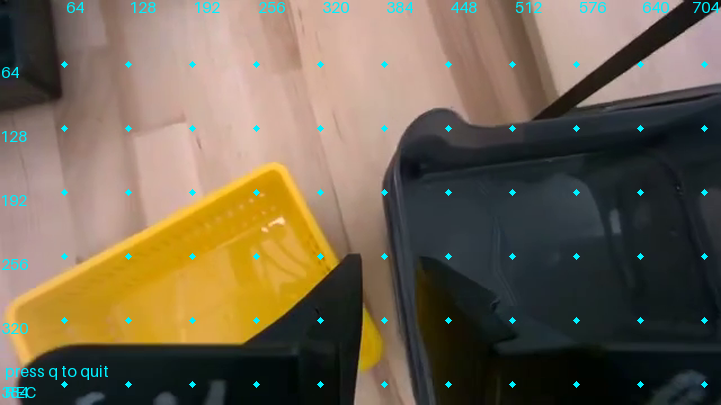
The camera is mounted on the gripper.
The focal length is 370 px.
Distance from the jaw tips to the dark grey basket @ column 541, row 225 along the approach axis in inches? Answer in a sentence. The gripper's remaining advance to be level with the dark grey basket @ column 541, row 225 is 5.6 in.
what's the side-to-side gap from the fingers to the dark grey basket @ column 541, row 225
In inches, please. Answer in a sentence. Taken left-right from the claw, the dark grey basket @ column 541, row 225 is located 4.7 in right.
